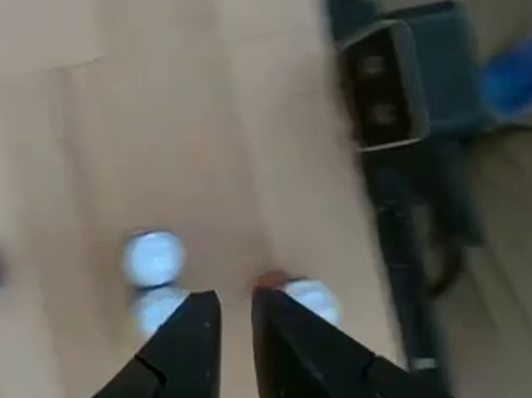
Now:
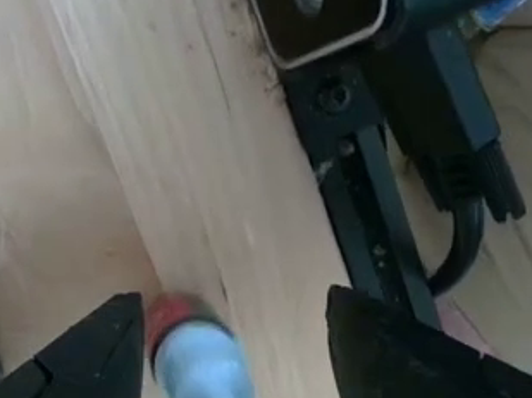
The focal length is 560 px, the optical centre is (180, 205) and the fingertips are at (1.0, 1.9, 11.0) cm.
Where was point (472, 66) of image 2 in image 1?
[462, 165]
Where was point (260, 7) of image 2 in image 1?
[357, 115]
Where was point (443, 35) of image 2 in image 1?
[451, 145]
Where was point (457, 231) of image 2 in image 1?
[447, 255]
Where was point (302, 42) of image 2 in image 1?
[376, 138]
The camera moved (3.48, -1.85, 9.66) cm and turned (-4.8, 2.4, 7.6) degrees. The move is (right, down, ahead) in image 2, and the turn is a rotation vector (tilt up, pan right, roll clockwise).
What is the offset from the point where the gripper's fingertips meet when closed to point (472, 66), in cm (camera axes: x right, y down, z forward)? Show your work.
Same point in image 1: (462, 165)
Lens distortion: small
With the camera's turn undone = (462, 165) rotated by (4.8, -2.4, -7.6) degrees = (426, 84)
Disparity in x = 426 − 472 = -46 px
Pixels from centre = 426 − 180 = 246 px
Depth = (focal length × move right − pixels from centre × move ahead) ÷ disparity = (560 × 3.48 − 246 × 9.66) ÷ (-46) = (1948.8 − 2376.36) ÷ (-46) = -427.56 ÷ (-46) = 9.3 cm
Right of the camera = (x − centre x) × depth ÷ focal length = (472 − 180) × 9.3 ÷ 560 = 4.8 cm
Down from the camera = (y − centre y) × depth ÷ focal length = (66 − 205) × 9.3 ÷ 560 = -2.3 cm
Offset = (right, down, depth) − fingertips = (4.8, -2.3, 9.3) − (1.0, 1.9, 11.0) = (3.8, -4.2, -1.7) cm
If I closed now, would that point be between the fingertips? no
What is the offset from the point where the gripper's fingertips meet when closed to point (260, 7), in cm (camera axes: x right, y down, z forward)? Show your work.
Same point in image 1: (357, 115)
Lens distortion: small
With the camera's turn undone = (357, 115) rotated by (4.8, -2.4, -7.6) degrees = (318, 46)
Disparity in x = 318 − 260 = 58 px
Pixels from centre = 318 − 180 = 138 px
Depth = (focal length × move right − pixels from centre × move ahead) ÷ disparity = (560 × 3.48 − 138 × 9.66) ÷ 58 = (1948.8 − 1333.08) ÷ 58 = 615.72 ÷ 58 = 10.6 cm
Right of the camera = (x − centre x) × depth ÷ focal length = (260 − 180) × 10.6 ÷ 560 = 1.5 cm
Down from the camera = (y − centre y) × depth ÷ focal length = (7 − 205) × 10.6 ÷ 560 = -3.7 cm
Offset = (right, down, depth) − fingertips = (1.5, -3.7, 10.6) − (1.0, 1.9, 11.0) = (0.5, -5.6, -0.4) cm
If I closed now, would that point be between the fingertips? no
